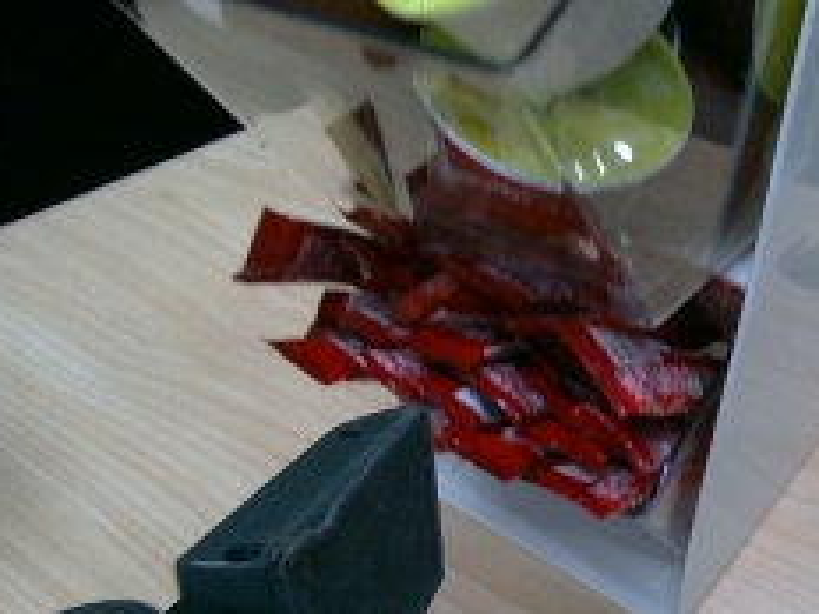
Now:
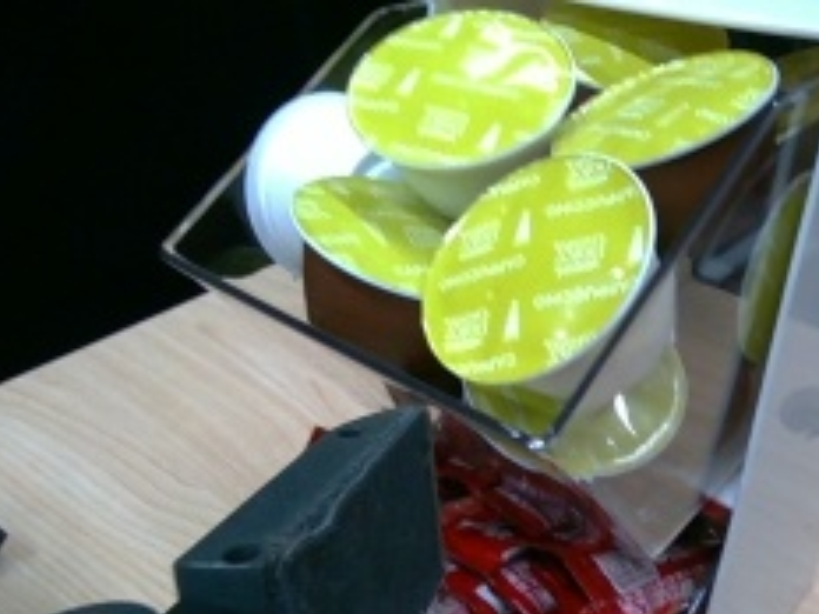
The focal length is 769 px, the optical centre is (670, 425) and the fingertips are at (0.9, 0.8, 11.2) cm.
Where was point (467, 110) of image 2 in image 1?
out of view
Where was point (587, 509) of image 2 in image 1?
[577, 270]
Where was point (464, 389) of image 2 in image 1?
[419, 36]
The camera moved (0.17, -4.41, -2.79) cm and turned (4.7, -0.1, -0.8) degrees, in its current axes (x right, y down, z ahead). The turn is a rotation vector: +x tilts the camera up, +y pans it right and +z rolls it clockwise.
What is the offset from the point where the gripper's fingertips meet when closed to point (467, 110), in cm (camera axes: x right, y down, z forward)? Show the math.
Same point in image 1: out of view, so can't triangulate
Depth by eye ≈ 17.3 cm
Right of the camera = (x - centre x) × depth / focal length = (467 - 670) × 17.3 / 769 = -4.6 cm
Down from the camera = (y - centre y) × depth / focal length = (110 - 425) × 17.3 / 769 = -7.1 cm
Offset = (right, down, depth) - fingertips = (-4.6, -7.1, 17.3) - (0.9, 0.8, 11.2) = (-5.5, -7.9, 6.1) cm
Would the fingertips close on that exact spot? no
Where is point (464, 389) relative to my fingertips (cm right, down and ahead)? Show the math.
Same point in image 1: (419, 36)
Lens distortion: small
Without the rotation = (419, 36) rotated by (-4.7, 0.1, 0.8) degrees = (435, 109)
Parallax in y = 109 - 389 = -280 px
Pixels from centre = 109 - 425 = -316 px
Depth = (focal length × move down - pixels from centre × move ahead) / parallax = (769 × (-4.41) - (-316) × (-2.79)) / (-280) = (-3391.29 - 881.64) / (-280) = -4272.93 / (-280) = 15.3 cm
Right of the camera = (x - centre x) × depth / focal length = (464 - 670) × 15.3 / 769 = -4.1 cm
Down from the camera = (y - centre y) × depth / focal length = (389 - 425) × 15.3 / 769 = -0.7 cm
Offset = (right, down, depth) - fingertips = (-4.1, -0.7, 15.3) - (0.9, 0.8, 11.2) = (-5.0, -1.5, 4.1) cm
Would the fingertips close on that exact spot? no
